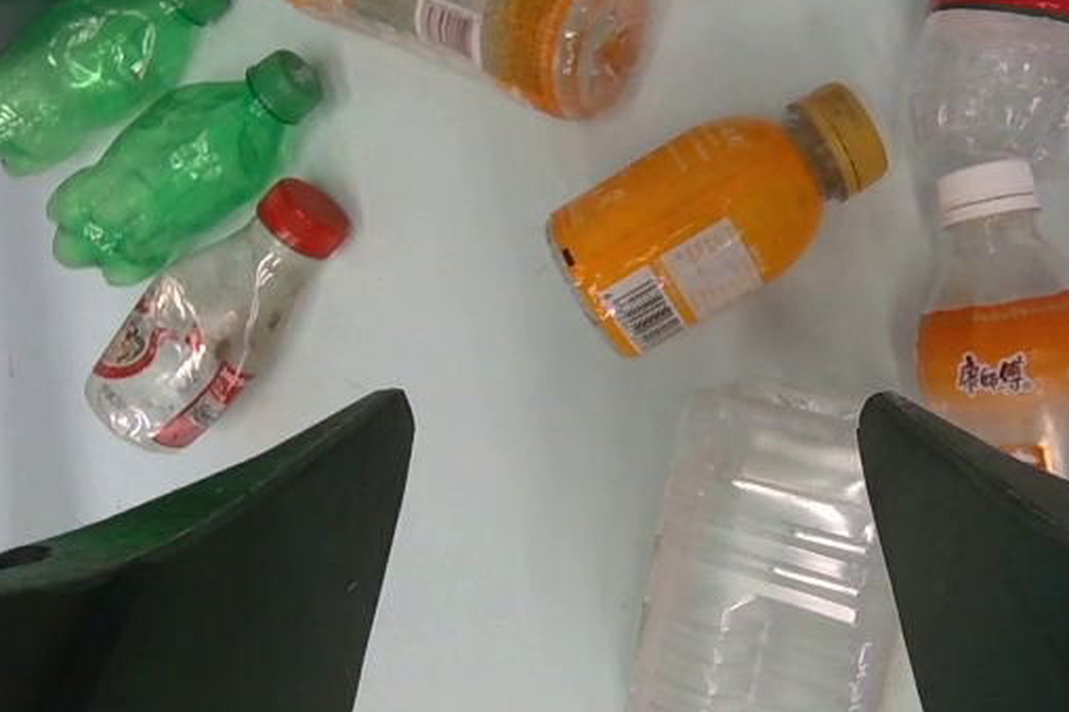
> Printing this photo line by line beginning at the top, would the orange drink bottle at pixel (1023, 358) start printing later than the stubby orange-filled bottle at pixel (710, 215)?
yes
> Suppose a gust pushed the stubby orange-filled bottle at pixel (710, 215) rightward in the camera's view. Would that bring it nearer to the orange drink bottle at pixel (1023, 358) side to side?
yes
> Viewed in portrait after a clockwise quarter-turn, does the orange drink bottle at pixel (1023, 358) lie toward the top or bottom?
bottom
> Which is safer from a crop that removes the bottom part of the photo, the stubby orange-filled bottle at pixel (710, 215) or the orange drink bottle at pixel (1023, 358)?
the stubby orange-filled bottle
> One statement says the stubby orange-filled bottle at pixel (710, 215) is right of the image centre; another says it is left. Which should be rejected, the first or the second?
the second
